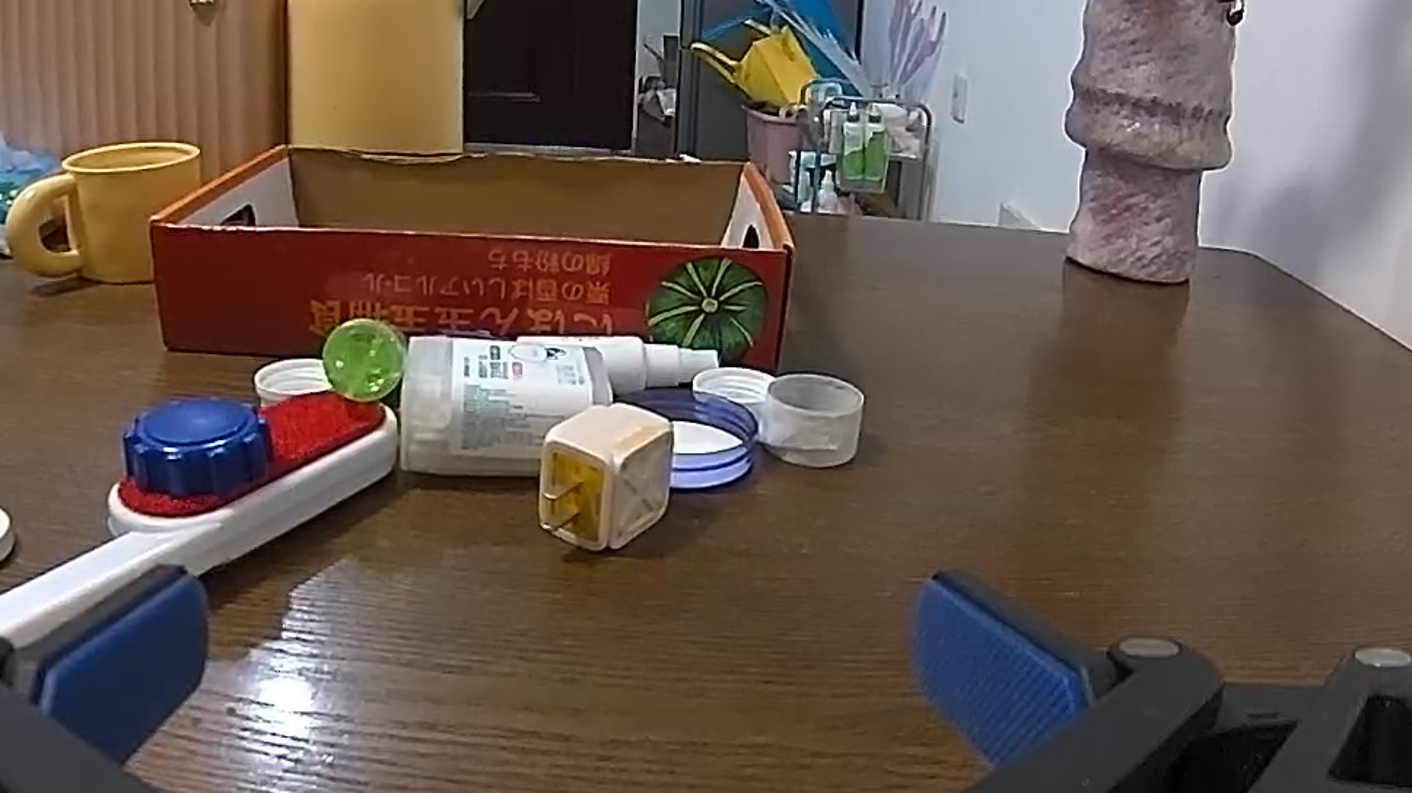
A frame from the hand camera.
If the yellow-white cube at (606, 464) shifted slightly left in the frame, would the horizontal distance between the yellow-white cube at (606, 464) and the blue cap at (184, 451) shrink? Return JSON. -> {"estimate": "yes"}
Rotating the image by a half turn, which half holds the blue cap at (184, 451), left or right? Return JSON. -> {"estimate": "right"}
